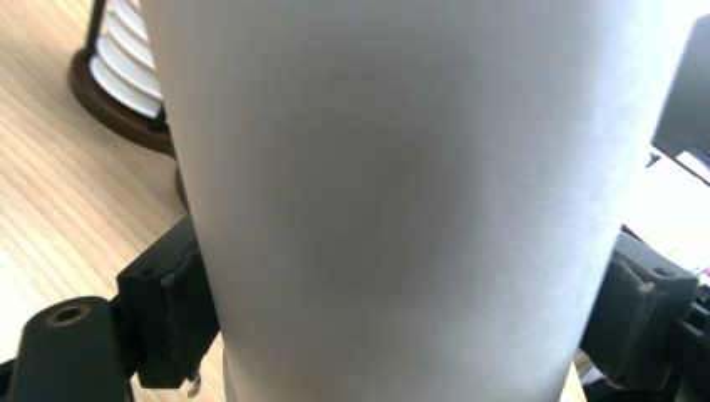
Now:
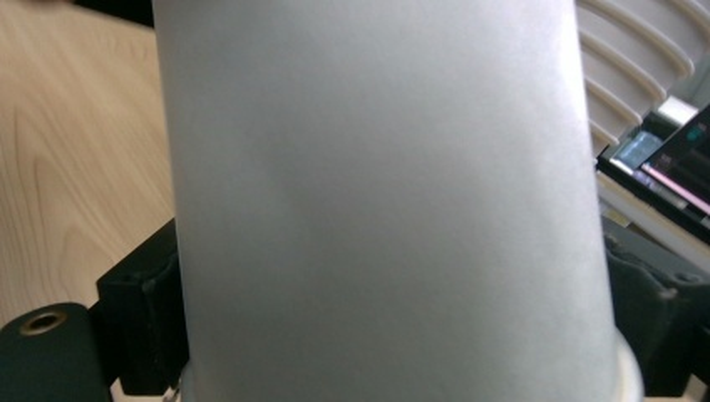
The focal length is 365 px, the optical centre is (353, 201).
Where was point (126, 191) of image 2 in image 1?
out of view
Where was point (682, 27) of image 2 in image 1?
out of view
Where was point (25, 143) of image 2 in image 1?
out of view
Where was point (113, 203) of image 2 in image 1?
out of view
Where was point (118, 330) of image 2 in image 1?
on the gripper
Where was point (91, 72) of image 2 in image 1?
out of view
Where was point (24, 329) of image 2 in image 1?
on the gripper
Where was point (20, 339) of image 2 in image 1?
on the gripper
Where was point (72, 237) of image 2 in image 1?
out of view
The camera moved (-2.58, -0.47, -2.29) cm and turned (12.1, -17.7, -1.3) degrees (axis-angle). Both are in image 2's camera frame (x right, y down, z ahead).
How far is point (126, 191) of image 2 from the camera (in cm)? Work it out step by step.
Same point in image 1: out of view, so can't triangulate
Depth ~ 21.8 cm
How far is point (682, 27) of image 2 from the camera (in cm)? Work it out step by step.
Same point in image 1: out of view, so can't triangulate
Depth ~ 15.7 cm
